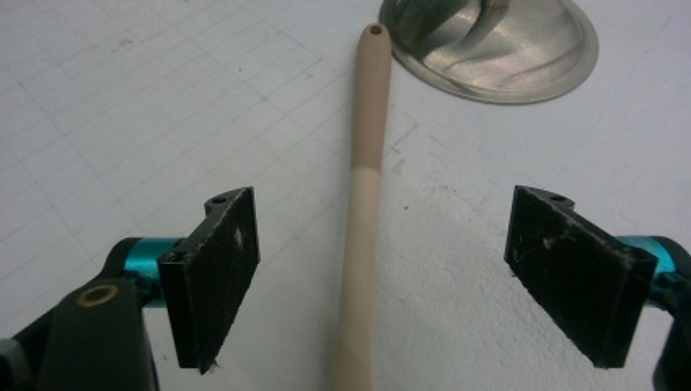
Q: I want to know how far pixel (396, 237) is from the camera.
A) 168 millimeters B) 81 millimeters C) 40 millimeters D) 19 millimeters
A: A) 168 millimeters
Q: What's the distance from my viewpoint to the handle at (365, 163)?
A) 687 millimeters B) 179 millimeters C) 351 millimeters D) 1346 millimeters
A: B) 179 millimeters
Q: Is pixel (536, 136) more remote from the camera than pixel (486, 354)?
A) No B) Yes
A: B) Yes
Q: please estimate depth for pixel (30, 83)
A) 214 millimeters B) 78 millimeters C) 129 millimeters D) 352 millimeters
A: A) 214 millimeters
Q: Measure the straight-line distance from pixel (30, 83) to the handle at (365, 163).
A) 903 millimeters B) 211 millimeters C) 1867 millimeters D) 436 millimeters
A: B) 211 millimeters
